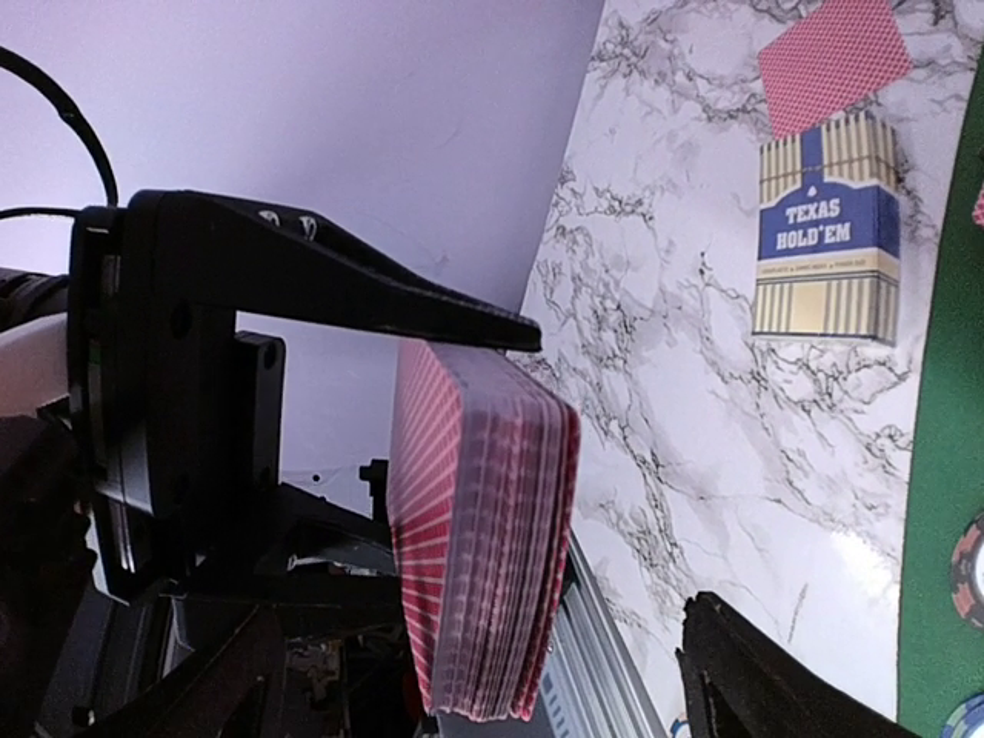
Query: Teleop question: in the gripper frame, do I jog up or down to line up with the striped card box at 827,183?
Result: up
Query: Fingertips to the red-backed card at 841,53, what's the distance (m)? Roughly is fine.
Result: 0.27 m
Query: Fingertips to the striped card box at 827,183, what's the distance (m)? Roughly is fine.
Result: 0.20 m
